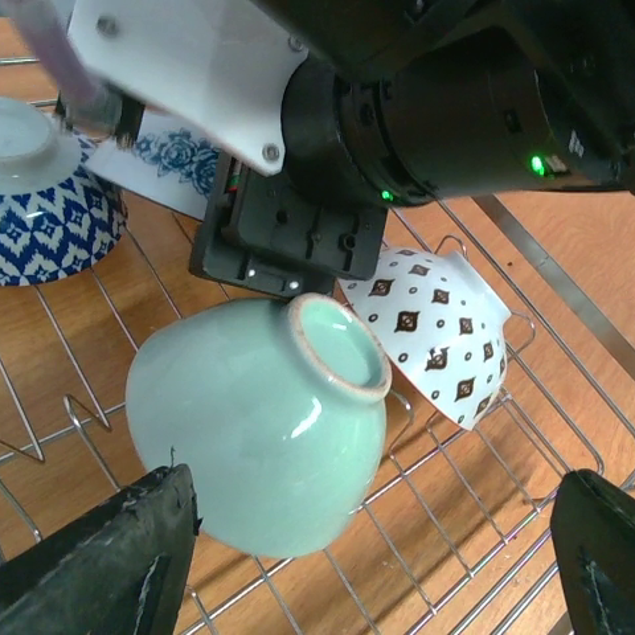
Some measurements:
1. Is the blue zigzag bowl at <35, 218> inside 100 mm of the manipulator's finger tips?
[a] Yes
[b] No
[b]
2. Is the white diamond-speckled bowl at <431, 310> inside 330 mm of the manipulator's finger tips?
[a] Yes
[b] No
[a]
